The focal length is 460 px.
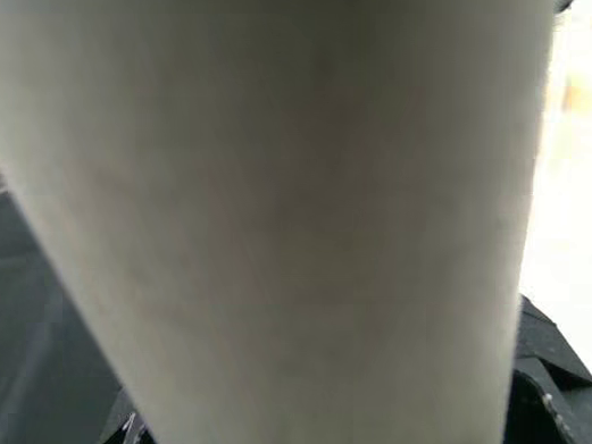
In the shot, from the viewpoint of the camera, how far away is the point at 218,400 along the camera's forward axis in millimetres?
59

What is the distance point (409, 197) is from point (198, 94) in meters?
0.023

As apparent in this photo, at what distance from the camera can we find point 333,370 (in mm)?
55

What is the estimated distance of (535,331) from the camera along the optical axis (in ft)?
0.229

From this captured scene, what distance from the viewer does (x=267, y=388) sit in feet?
0.186

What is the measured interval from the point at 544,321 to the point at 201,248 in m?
0.056

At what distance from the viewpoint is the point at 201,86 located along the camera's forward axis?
41 mm

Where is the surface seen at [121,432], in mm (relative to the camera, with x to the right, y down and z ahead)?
(-25, 30, 67)

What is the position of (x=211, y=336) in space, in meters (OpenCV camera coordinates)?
(-0.010, 0.013, 0.053)

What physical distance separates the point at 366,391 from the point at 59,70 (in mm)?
49

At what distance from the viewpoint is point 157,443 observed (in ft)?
0.215

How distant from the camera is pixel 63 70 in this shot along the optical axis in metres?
0.042

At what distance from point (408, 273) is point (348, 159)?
0.015 metres

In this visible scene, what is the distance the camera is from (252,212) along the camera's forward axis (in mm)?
45

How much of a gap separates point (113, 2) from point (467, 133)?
0.036 metres

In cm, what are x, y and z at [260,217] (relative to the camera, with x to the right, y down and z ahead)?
(-0.3, 0.0, 4.5)

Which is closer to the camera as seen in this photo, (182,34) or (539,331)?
(182,34)

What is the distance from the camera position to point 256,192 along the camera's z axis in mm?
45

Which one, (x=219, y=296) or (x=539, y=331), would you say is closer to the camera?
(x=219, y=296)
